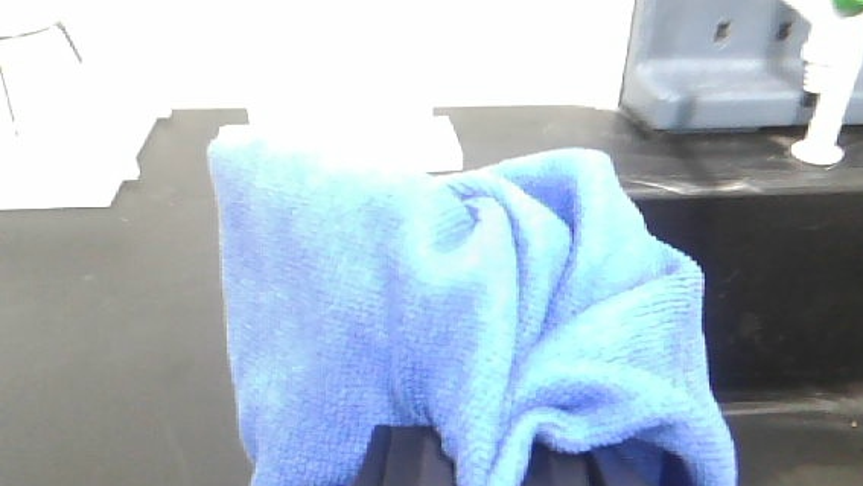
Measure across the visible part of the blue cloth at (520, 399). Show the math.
Physical size ≈ 7.9 cm
Edges: (236, 399), (714, 399)
Apparent size = 714 - 236 = 478 px
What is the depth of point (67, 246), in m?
0.558
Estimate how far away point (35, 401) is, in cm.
42.4
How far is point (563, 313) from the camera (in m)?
0.112
